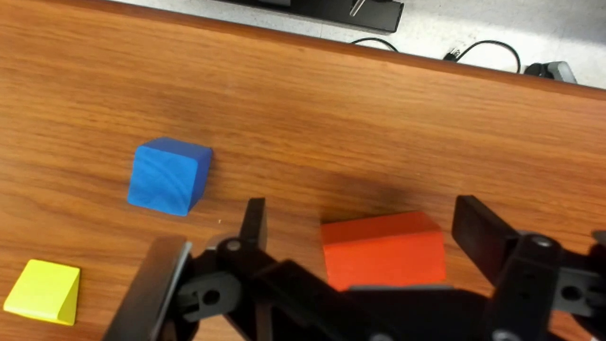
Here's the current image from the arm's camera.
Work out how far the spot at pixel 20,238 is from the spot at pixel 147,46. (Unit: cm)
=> 13.6
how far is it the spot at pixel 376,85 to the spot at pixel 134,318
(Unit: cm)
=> 15.0
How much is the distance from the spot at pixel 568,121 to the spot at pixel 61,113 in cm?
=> 27.2
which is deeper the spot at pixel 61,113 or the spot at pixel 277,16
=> spot at pixel 277,16
